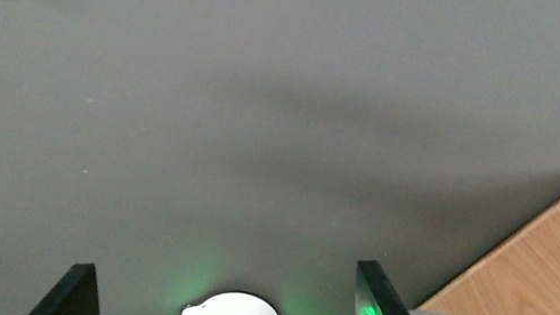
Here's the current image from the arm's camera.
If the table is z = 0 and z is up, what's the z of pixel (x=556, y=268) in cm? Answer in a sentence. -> Pixel (x=556, y=268) is 9.0 cm above the table.
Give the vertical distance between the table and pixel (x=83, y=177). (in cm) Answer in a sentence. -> Measured up from the table, pixel (x=83, y=177) is at 0.0 cm.
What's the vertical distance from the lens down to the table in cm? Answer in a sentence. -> The lens's height over the table is 55.7 cm.
